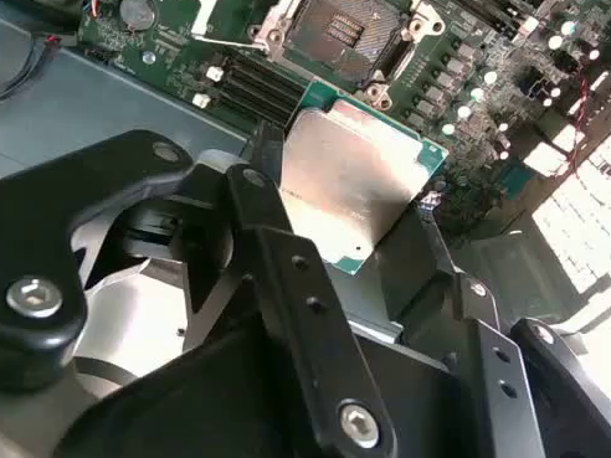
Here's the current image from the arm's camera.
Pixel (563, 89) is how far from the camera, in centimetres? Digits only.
30.8
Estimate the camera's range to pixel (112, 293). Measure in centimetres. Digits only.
40.4
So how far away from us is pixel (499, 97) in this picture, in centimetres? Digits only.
31.7
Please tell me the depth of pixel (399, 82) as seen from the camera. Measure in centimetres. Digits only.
31.2
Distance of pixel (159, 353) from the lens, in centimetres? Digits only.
40.0
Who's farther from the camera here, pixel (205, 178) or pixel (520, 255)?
pixel (520, 255)
